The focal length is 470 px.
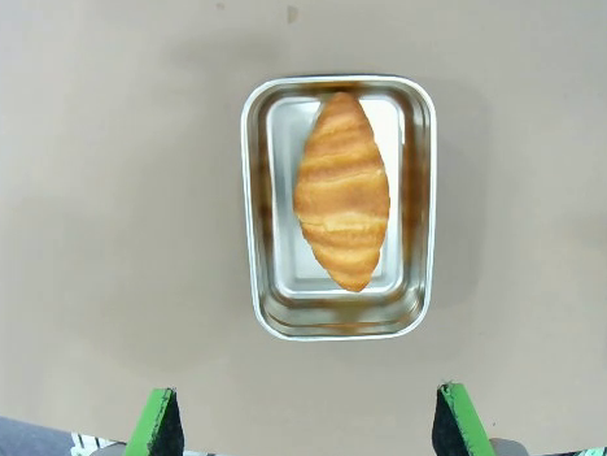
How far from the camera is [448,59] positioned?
334 millimetres

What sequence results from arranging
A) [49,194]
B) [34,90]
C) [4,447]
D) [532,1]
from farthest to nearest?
[4,447] → [49,194] → [34,90] → [532,1]

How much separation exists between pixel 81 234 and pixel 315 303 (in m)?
0.210

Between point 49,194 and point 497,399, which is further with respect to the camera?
point 497,399

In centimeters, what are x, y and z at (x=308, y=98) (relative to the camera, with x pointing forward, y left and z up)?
(33.5, -0.4, 9.5)

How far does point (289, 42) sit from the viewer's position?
0.333m

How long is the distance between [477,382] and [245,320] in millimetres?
227

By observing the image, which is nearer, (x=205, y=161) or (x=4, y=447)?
(x=205, y=161)

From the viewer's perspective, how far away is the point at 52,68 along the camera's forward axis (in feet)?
1.105

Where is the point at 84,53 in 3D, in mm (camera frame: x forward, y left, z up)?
(335, 174, 144)

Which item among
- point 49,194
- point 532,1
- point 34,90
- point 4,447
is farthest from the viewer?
point 4,447

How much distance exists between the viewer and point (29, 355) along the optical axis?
41.1cm

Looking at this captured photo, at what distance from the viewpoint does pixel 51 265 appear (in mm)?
383

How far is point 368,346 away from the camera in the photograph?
39.9 centimetres

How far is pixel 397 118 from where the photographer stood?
0.345 metres

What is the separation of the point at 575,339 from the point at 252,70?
0.381 m

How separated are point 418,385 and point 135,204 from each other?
29.8 centimetres

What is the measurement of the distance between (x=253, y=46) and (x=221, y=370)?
10.96 inches

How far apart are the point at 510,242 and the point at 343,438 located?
245 millimetres

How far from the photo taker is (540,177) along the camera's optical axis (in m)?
0.356

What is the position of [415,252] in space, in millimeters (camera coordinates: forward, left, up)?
(353, -86, -18)

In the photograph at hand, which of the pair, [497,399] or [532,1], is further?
[497,399]

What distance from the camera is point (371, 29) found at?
1.081 feet
